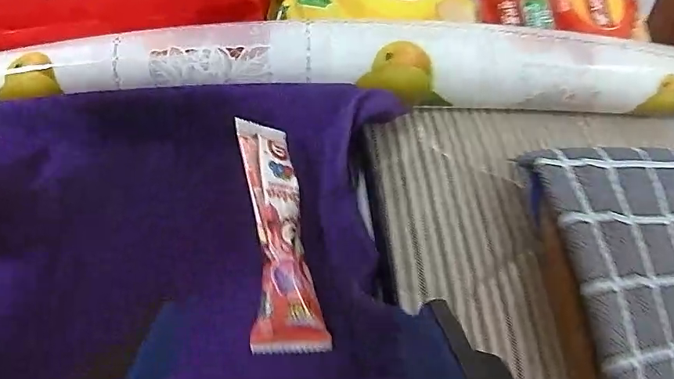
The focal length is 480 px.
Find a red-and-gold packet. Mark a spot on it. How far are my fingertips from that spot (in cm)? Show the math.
Where the fingertips would meet: at (301, 317), depth: about 12.9 cm
Red-and-gold packet: at (288, 323), depth: about 22.8 cm
Forward = object depth - fingertip depth = 22.8 - 12.9 = 9.9 cm
Right of the fingertips: about -0.5 cm
Down from the fingertips: about 3.1 cm
Total distance = sqrt(forward^2 + right^2 + down^2) = sqrt(9.9^2 + (-0.5)^2 + 3.1^2) = 10.4 cm
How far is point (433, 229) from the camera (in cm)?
28.2
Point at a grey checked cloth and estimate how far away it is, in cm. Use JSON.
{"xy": [662, 264], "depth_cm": 22.6}
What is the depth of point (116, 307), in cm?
24.1
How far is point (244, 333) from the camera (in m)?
0.23
